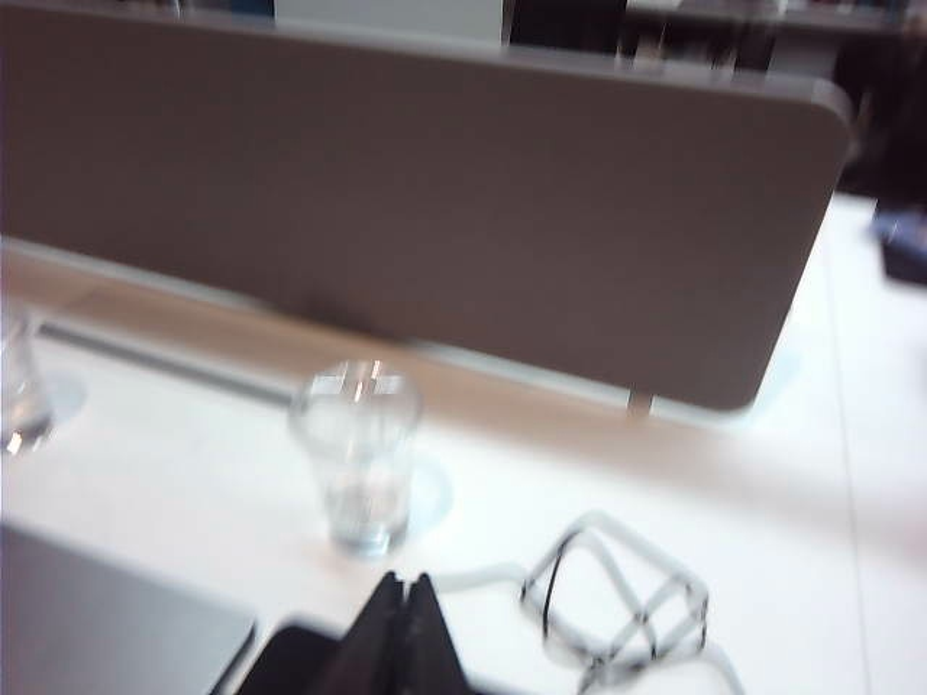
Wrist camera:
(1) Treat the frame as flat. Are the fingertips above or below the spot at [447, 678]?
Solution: above
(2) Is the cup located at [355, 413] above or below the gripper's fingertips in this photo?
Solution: above
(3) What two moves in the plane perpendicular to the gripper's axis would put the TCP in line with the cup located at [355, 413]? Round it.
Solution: left: 8 centimeters, down: 20 centimeters
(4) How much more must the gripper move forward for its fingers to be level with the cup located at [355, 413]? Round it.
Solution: 31 centimeters
